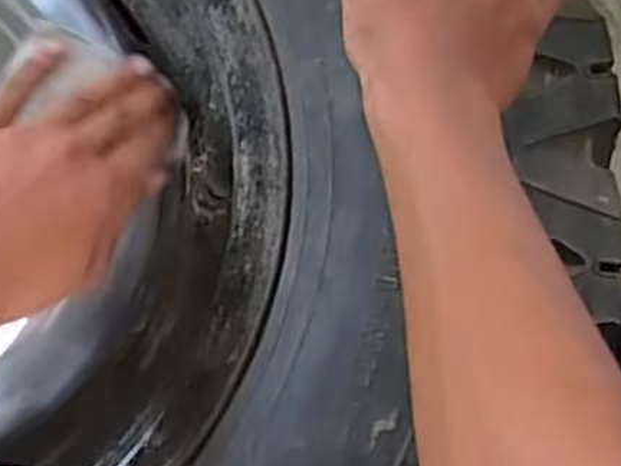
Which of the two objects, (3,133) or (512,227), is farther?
(3,133)

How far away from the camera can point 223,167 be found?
51.5 centimetres

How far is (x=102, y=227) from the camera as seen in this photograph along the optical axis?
44.5 cm

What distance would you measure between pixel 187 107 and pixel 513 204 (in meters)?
0.233

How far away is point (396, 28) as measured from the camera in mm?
410

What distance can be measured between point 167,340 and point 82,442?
0.222 feet

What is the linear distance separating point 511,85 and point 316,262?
0.124 meters

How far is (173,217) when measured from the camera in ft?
1.714

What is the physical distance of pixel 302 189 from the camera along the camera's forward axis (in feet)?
1.538

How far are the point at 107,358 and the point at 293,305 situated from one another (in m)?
0.116

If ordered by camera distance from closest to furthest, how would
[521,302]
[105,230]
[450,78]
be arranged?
[521,302] → [450,78] → [105,230]

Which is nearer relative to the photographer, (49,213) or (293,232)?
(49,213)

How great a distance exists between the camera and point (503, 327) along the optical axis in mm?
297

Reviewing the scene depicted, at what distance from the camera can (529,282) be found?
311 mm

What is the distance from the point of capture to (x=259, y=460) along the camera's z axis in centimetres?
45.1

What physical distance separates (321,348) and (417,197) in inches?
4.79

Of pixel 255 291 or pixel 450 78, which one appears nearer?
pixel 450 78

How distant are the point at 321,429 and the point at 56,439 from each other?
0.515ft

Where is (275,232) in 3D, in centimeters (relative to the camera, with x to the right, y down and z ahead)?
(-1.7, -0.1, 47.5)

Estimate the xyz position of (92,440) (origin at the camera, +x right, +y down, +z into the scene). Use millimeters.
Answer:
(-112, 107, 515)

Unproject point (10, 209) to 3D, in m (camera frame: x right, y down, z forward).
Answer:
(-0.126, -0.011, 0.413)

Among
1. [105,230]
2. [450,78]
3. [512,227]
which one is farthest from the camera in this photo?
[105,230]

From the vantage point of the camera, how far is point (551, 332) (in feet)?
0.960
